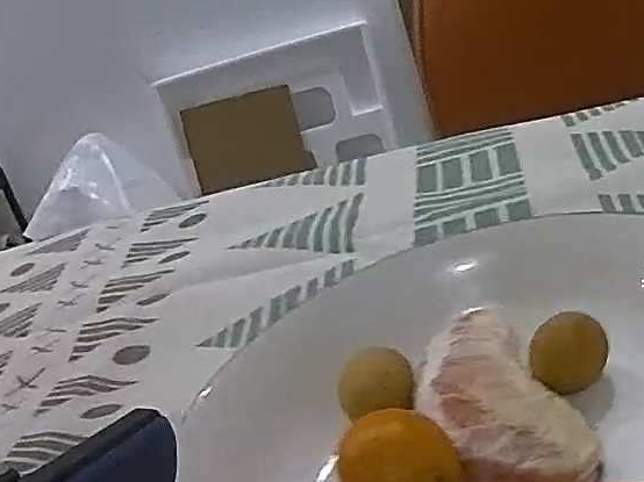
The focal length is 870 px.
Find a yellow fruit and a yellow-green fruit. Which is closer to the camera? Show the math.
Yellow fruit: at (400, 468), depth ≈ 22.2 cm
Yellow-green fruit: at (569, 353), depth ≈ 26.6 cm
Compare the depths: 22.2 < 26.6
Closer to the camera: yellow fruit
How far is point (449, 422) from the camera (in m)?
0.250
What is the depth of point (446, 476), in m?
0.224
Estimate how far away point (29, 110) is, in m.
1.759
